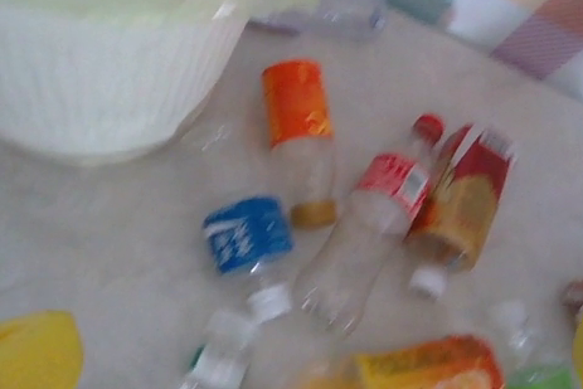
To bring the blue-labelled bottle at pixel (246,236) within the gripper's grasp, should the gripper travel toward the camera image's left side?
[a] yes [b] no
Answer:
a
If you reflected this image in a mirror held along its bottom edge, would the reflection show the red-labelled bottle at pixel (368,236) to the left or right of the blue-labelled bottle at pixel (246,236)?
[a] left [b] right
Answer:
b
